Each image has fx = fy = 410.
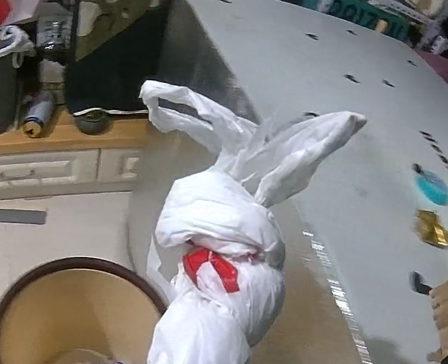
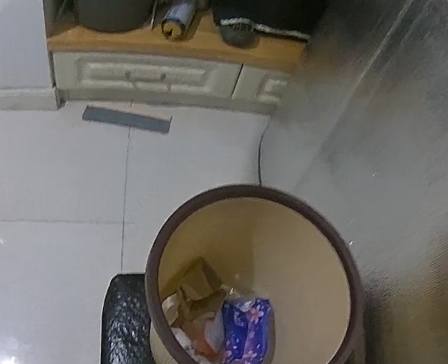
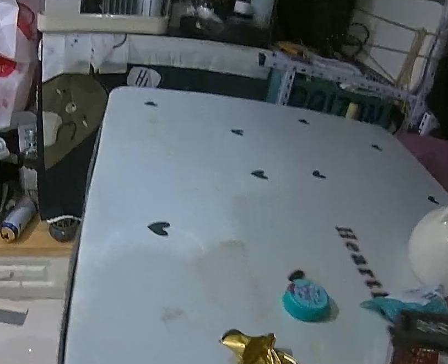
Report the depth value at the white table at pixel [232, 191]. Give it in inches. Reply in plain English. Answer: I'd estimate 23.1 inches.
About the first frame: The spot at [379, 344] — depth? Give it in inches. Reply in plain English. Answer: About 12.1 inches from the camera.
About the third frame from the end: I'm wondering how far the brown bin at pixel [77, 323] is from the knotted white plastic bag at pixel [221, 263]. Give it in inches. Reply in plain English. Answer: Around 22.9 inches, point to point.
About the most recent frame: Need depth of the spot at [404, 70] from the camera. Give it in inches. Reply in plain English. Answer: 43.3 inches or so.
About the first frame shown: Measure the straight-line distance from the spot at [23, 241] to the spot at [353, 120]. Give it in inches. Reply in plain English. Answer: Close to 45.4 inches.
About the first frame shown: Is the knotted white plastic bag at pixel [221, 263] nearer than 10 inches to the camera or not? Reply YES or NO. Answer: YES
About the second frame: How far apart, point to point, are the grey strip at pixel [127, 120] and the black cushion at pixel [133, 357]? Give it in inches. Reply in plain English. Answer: About 28.5 inches, straight-line.
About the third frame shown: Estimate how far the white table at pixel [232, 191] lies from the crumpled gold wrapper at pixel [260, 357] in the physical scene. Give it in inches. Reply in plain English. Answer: That's roughly 11.5 inches.
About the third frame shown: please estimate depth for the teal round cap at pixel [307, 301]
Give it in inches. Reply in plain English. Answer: I'd estimate 15.7 inches.
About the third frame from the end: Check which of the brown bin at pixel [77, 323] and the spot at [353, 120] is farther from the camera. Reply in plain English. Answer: That would be the brown bin at pixel [77, 323].
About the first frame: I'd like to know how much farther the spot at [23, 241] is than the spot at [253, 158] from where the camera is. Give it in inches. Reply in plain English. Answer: The spot at [23, 241] is 37.0 inches farther back.
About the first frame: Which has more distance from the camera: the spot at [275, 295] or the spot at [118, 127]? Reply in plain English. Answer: The spot at [118, 127] is farther.
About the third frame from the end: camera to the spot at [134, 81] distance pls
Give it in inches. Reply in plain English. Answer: 45.2 inches from the camera.
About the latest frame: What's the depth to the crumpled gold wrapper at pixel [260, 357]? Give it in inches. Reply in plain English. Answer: Somewhere near 12.9 inches.
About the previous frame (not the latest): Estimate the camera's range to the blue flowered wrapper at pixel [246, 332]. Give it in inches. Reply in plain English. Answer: Maybe 23.3 inches.
